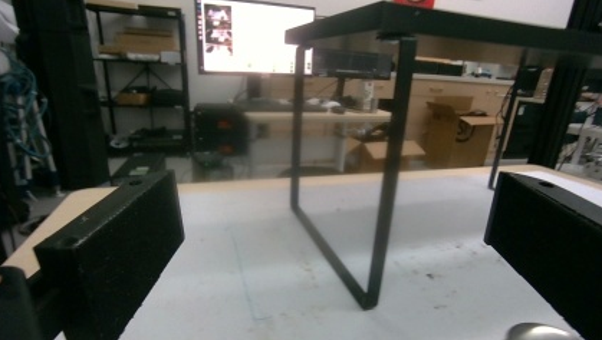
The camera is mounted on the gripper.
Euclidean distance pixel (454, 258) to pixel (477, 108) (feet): 10.5
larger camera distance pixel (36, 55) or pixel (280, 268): pixel (36, 55)
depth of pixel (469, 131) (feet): 8.6
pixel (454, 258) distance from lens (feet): 1.1
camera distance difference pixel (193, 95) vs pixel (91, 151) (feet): 3.2
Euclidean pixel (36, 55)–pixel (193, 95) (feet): 4.1
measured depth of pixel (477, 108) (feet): 9.9
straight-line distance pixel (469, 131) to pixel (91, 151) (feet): 9.3
